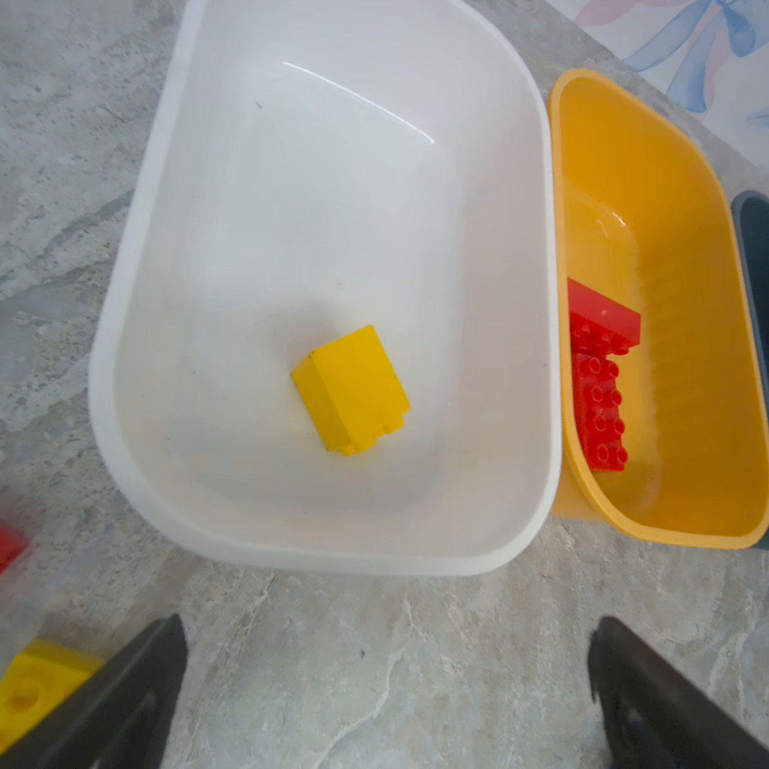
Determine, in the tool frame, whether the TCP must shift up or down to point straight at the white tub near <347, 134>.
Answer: up
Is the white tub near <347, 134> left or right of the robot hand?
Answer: left
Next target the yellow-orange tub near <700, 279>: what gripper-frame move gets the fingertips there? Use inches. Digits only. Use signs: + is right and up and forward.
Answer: [8.6, 0.8, 9.1]
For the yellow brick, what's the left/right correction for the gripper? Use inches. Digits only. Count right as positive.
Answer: -0.4
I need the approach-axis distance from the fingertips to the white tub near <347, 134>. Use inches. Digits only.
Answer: 8.4
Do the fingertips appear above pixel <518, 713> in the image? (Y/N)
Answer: Y
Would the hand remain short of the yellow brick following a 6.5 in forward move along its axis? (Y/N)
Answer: N
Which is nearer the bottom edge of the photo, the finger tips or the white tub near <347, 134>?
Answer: the finger tips
